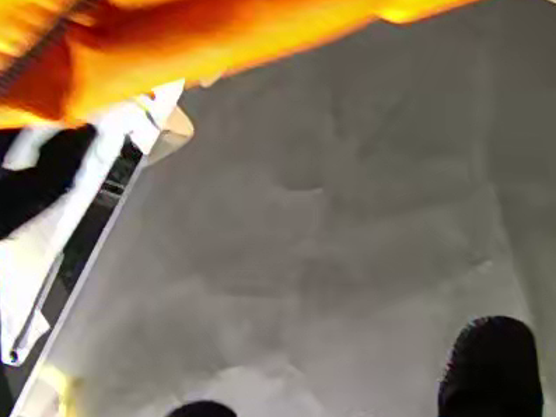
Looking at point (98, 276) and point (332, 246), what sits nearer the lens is point (332, 246).
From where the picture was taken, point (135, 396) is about 106.5 cm away.
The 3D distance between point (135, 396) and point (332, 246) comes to 40.5 cm.
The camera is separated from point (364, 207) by 82.6 cm.
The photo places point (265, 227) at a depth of 94.4 cm.
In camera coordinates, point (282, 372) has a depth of 85.8 cm.
